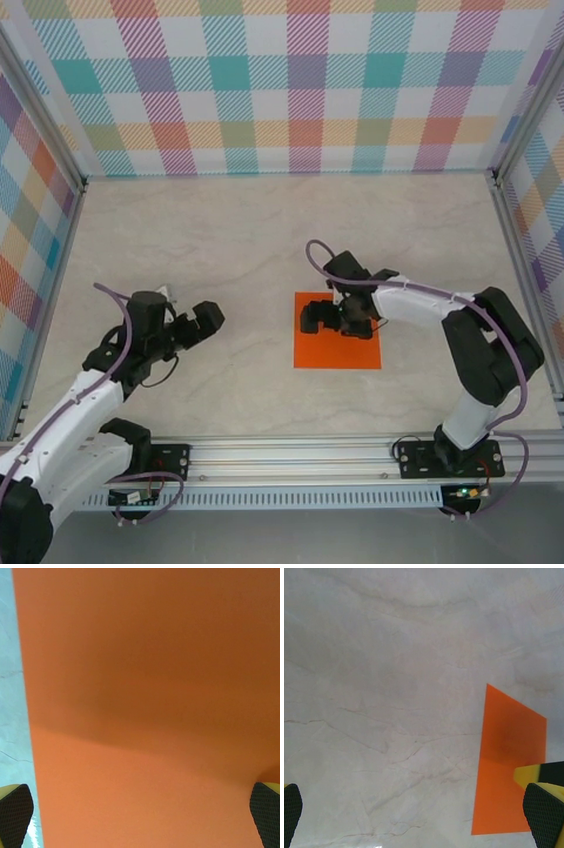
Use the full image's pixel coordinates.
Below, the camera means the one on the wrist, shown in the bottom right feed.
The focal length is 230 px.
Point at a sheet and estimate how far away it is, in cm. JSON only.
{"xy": [509, 761], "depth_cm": 32.7}
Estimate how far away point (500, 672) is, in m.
0.332
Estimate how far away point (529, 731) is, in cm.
37.1
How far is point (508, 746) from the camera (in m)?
0.328
